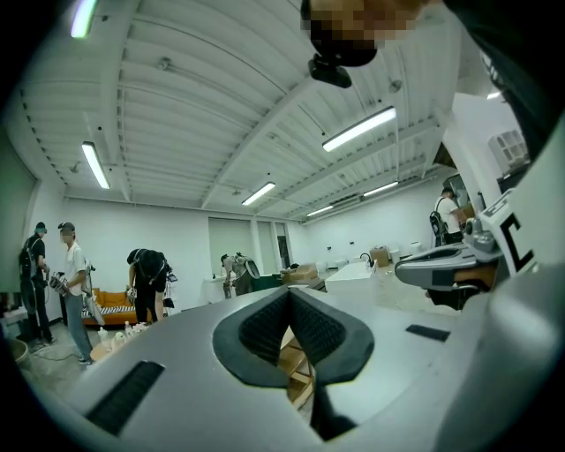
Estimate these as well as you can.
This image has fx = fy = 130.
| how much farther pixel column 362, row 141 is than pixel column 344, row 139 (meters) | 0.46 |
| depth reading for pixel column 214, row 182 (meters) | 2.56 |
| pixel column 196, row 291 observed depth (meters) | 2.74 |
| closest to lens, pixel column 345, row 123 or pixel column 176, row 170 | pixel column 345, row 123 |
